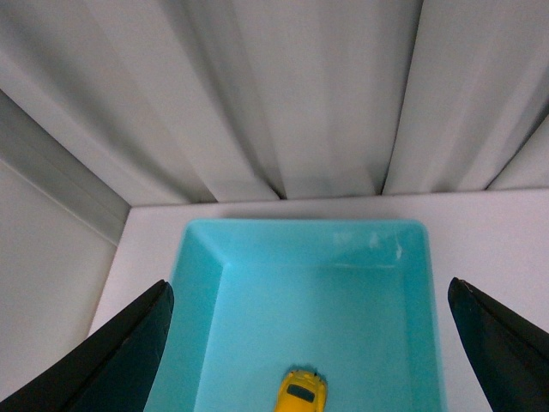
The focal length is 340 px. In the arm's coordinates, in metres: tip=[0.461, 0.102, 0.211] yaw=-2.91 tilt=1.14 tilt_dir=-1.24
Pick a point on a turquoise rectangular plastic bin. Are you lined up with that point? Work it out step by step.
Turquoise rectangular plastic bin: at (327, 296)
Going straight down, the gripper lands at: (336, 397)
Offset right in the picture ~ -0.002 m
Offset up in the picture ~ 0.103 m
Picture right, in the arm's axes = (cos(yaw), sin(yaw)) = (cos(-2.91), sin(-2.91)) = (-0.973, -0.230)
Picture up, in the arm's axes = (-sin(yaw), cos(yaw)) = (0.230, -0.973)
Move = offset right * picture right + offset up * picture up = -0.002 * (-0.973, -0.230) + 0.103 * (0.230, -0.973) = (0.026, -0.100) m
New position = tip + move = (0.461, 0.102) + (0.026, -0.100) = (0.487, 0.002) m
Distance to move = sqrt(0.026**2 + (-0.100)**2) = 0.103 m
Lined up (within 0.02 m)? 0.103 >= 0.02, so no
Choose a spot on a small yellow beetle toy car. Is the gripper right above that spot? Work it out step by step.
Small yellow beetle toy car: at (302, 392)
Going straight down, the gripper lands at: (336, 397)
Offset right in the picture ~ -0.032 m
Offset up in the picture ~ 0.001 m
Picture right, in the arm's axes = (cos(yaw), sin(yaw)) = (cos(-2.91), sin(-2.91)) = (-0.973, -0.230)
Picture up, in the arm's axes = (-sin(yaw), cos(yaw)) = (0.230, -0.973)
Move = offset right * picture right + offset up * picture up = -0.032 * (-0.973, -0.230) + 0.001 * (0.230, -0.973) = (0.031, 0.006) m
New position = tip + move = (0.461, 0.102) + (0.031, 0.006) = (0.492, 0.108) m
Distance to move = sqrt(0.031**2 + 0.006**2) = 0.032 m
Lined up (within 0.02 m)? 0.032 >= 0.02, so no
